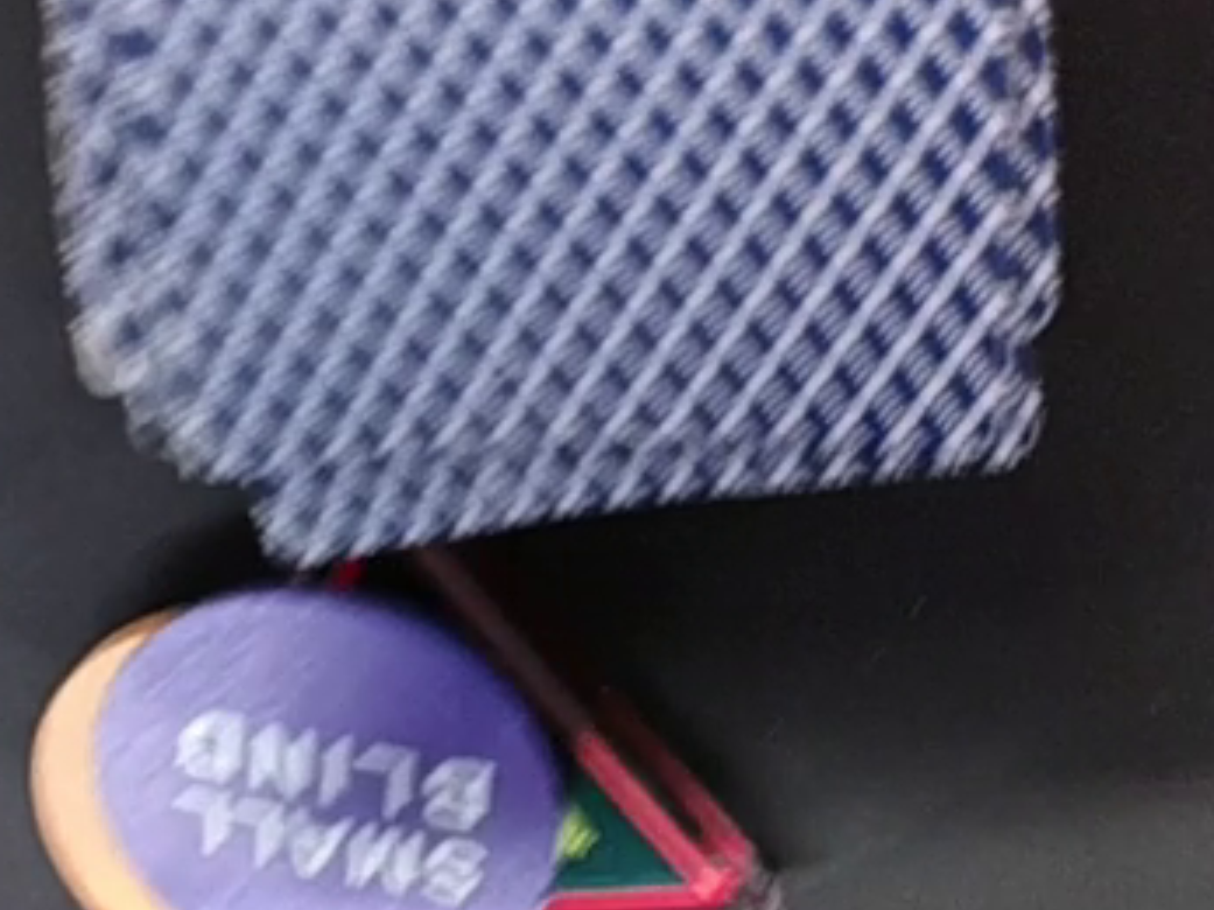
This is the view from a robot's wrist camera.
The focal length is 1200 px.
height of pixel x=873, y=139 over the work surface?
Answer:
It's 1.0 inches up.
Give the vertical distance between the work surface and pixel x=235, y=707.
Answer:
It's 0.7 inches up.
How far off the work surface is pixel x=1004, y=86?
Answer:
It's 1.1 inches up.
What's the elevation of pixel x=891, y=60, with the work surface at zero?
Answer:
Its height is 1.1 inches.
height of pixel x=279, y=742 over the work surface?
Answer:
Its height is 0.7 inches.
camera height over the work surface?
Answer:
The camera is at 4.2 inches.
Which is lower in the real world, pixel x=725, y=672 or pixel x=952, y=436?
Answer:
It's pixel x=725, y=672.
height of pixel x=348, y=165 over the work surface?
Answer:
Its height is 1.0 inches.
